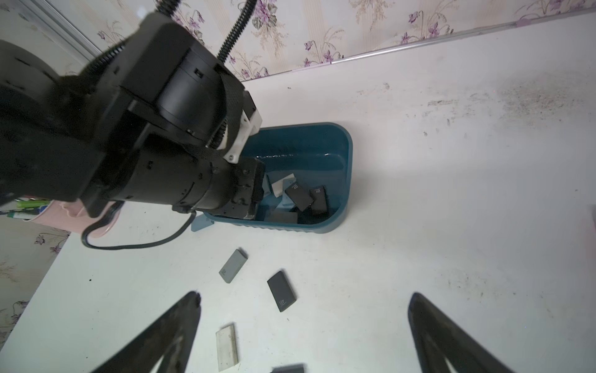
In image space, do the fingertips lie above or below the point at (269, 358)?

In the image, the fingertips are above the point at (269, 358).

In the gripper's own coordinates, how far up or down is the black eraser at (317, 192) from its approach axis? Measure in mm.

You'd move 76 mm down.

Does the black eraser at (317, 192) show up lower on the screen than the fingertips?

No.

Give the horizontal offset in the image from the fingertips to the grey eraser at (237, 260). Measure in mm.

It comes to 105 mm to the left.

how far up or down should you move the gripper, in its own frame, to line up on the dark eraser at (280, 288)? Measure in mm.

You'd move 172 mm down.

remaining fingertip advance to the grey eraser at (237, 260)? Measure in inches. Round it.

8 in ahead.

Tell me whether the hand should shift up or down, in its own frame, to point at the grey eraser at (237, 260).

It's down in the gripper's frame.

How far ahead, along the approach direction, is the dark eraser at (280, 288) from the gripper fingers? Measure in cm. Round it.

I'd say 15 cm.

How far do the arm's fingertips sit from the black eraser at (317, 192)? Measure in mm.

Approximately 255 mm.

